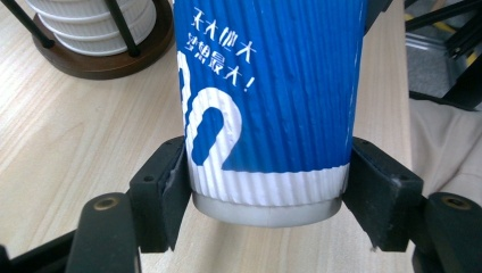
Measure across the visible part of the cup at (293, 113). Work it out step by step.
Actual size ≈ 4.8 cm
Edges: (183, 113), (354, 113)
Apparent size = 354 - 183 = 171 px
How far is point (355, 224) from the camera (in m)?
0.157
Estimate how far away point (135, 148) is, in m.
0.165
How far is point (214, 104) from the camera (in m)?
0.064
